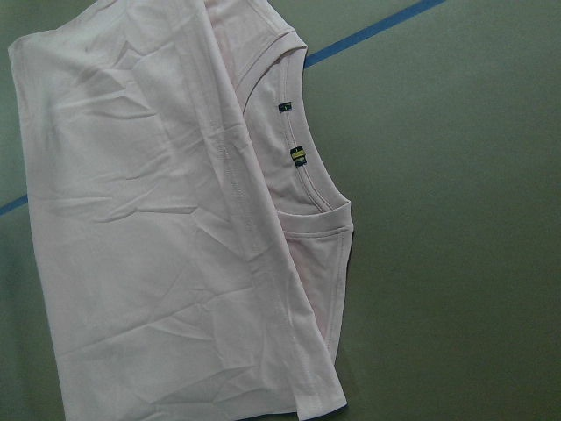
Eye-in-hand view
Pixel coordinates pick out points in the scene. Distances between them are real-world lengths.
Pixel x=410, y=403 and pixel x=464, y=86 sit about 25 cm from each other.
Pixel x=410, y=403 appears at a camera distance of 31 cm.
The range offset of pixel x=163, y=234 beyond pixel x=464, y=86 is 9 cm.
By my estimate, pixel x=68, y=330 is 44 cm from the camera.
Seen from the camera, pixel x=278, y=377 lies at a depth of 35 cm.
The range from the camera to pixel x=131, y=158 is 44 cm.
By my estimate, pixel x=237, y=300 is 37 cm from the camera.
